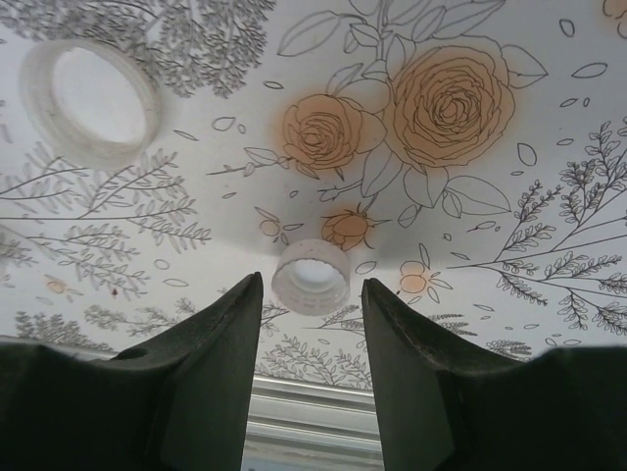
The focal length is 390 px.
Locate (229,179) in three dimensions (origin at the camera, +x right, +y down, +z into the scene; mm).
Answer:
(-32, -20, 144)

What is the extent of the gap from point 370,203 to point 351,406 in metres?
0.132

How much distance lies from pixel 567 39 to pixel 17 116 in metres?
0.183

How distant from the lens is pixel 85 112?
0.432ft

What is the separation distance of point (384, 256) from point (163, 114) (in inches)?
3.84

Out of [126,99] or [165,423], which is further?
[126,99]

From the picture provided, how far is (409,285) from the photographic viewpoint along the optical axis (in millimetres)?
162

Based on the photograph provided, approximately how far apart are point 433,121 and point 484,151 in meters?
0.021

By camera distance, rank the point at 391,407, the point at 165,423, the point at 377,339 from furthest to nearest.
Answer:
the point at 377,339, the point at 391,407, the point at 165,423

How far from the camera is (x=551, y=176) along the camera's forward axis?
129 millimetres

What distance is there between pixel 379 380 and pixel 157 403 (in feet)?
0.230

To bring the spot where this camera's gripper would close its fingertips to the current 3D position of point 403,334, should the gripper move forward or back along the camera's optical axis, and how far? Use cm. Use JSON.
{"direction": "back", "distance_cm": 6.2}

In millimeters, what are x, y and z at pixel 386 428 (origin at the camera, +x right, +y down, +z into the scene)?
(18, 50, 98)

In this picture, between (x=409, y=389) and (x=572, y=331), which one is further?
(x=572, y=331)

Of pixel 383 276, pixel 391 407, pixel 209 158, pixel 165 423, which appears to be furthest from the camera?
pixel 383 276

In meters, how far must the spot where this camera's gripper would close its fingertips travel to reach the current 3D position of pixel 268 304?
0.037

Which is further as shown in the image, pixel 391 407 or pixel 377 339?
pixel 377 339

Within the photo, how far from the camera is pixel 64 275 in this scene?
18.3 cm

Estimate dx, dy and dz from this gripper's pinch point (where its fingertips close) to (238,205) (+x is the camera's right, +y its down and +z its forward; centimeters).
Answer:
(-2.8, -3.0, 0.1)

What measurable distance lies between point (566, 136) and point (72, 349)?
0.256 meters

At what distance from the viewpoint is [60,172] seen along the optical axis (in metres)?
0.150

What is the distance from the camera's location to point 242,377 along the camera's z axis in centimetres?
10.9

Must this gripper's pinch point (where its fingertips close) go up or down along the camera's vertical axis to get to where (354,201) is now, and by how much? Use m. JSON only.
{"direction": "up", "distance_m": 0.031}

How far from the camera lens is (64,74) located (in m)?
0.127

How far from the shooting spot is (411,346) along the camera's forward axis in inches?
3.12

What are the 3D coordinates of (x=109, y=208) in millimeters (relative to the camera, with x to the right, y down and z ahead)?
(-85, -10, 158)

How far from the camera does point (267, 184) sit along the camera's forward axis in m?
0.143
